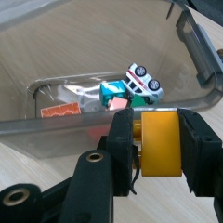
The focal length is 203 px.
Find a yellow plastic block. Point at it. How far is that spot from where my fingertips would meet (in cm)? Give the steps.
Where the fingertips would meet: pixel (154, 123), depth: about 11.2 cm
Yellow plastic block: pixel (160, 141), depth: about 9.4 cm
Ahead = object depth - fingertip depth = 9.4 - 11.2 = -1.8 cm
Right of the fingertips: about 0.1 cm
Down from the fingertips: about 0.8 cm
Distance = sqrt(ahead^2 + right^2 + down^2) = sqrt((-1.8)^2 + 0.1^2 + 0.8^2) = 2.0 cm
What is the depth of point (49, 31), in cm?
25.7
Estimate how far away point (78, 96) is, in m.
0.305
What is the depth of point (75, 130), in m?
0.151
